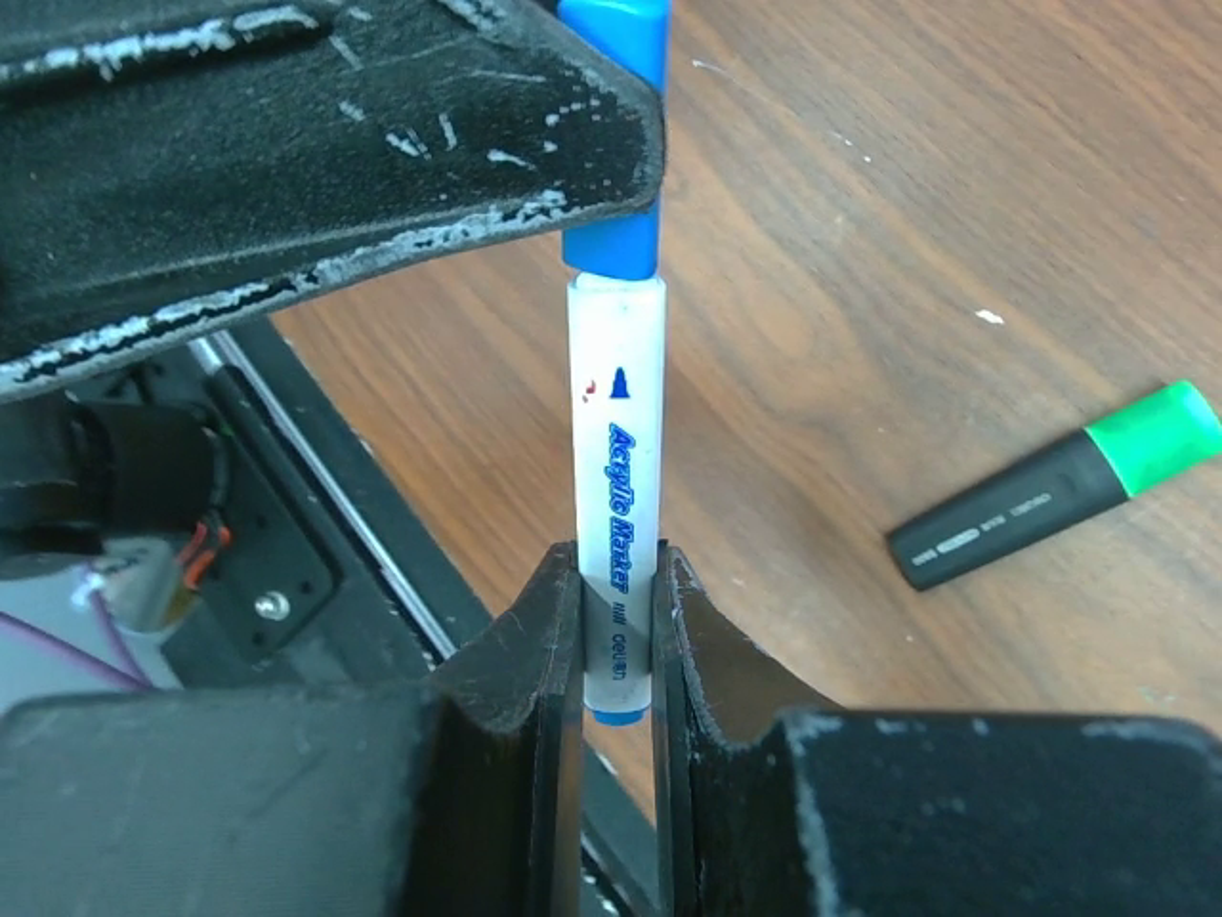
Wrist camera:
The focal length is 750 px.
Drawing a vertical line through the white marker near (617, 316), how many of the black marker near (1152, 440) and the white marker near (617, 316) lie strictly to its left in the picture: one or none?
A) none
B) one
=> A) none
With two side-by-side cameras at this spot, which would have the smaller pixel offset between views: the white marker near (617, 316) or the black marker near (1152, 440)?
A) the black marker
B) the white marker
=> A) the black marker
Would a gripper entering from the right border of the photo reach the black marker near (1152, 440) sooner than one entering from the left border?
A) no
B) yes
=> B) yes
